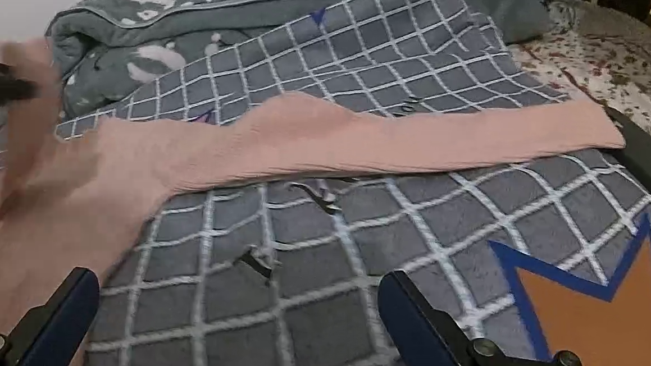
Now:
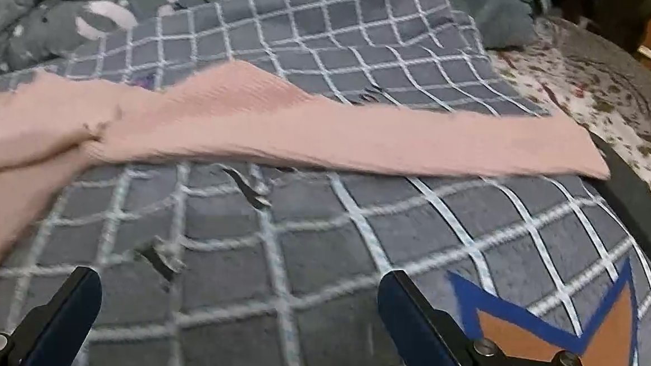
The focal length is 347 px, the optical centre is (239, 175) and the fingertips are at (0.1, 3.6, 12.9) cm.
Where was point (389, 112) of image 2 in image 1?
[427, 119]
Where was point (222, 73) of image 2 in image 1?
[276, 104]
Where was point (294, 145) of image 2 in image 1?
[350, 158]
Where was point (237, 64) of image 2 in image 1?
[288, 94]
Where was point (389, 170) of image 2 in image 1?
[433, 168]
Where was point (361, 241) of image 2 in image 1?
[416, 231]
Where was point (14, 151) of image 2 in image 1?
[94, 189]
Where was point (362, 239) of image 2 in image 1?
[416, 229]
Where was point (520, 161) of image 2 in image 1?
[542, 145]
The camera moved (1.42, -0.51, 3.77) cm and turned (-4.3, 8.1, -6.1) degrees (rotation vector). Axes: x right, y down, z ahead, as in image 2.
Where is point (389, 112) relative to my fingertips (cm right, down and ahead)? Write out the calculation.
Same point in image 1: (427, 119)
Lens distortion: too large to triangulate
Depth ≈ 22.9 cm
Right of the camera ≈ 10.7 cm
Down from the camera ≈ -4.5 cm
From the fingertips = (right, down, depth) − fingertips = (10.7, -4.5, 22.9) − (0.1, 3.6, 12.9) = (10.6, -8.1, 10.0) cm
Between the fingers? no
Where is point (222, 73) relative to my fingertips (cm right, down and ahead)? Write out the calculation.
Same point in image 1: (276, 104)
Lens distortion: too large to triangulate
Depth ≈ 24.9 cm
Right of the camera ≈ -1.3 cm
Down from the camera ≈ -7.5 cm
From the fingertips = (right, down, depth) − fingertips = (-1.3, -7.5, 24.9) − (0.1, 3.6, 12.9) = (-1.4, -11.1, 12.0) cm
Between the fingers? no
